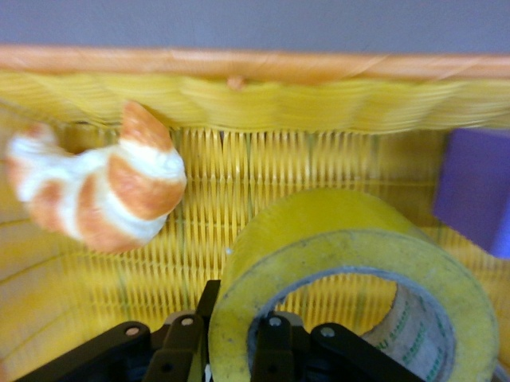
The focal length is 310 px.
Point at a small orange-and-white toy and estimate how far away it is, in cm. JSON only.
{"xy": [104, 192], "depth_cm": 16.6}
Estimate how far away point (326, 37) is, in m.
0.192
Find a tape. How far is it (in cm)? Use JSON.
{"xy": [351, 268], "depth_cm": 10.8}
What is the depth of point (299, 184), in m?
0.212
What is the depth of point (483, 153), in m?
0.169
